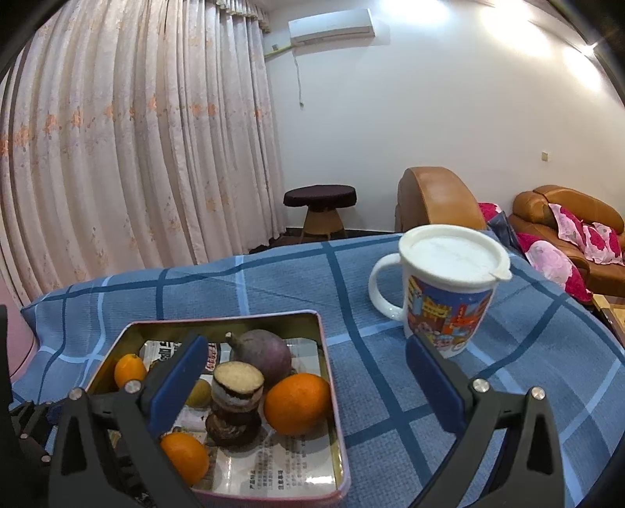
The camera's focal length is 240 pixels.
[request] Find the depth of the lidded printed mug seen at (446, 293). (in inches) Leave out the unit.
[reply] 5.7
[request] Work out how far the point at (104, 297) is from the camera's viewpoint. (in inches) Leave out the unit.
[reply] 9.3
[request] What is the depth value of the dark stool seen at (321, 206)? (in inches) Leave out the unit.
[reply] 75.7
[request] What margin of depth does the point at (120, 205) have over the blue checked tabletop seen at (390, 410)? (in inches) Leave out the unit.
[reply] 29.6
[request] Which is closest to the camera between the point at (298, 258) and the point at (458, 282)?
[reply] point at (458, 282)
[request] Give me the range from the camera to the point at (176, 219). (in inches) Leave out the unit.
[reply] 48.0
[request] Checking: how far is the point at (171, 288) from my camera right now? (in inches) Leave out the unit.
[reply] 9.9
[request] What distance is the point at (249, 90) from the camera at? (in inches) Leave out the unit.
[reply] 65.3
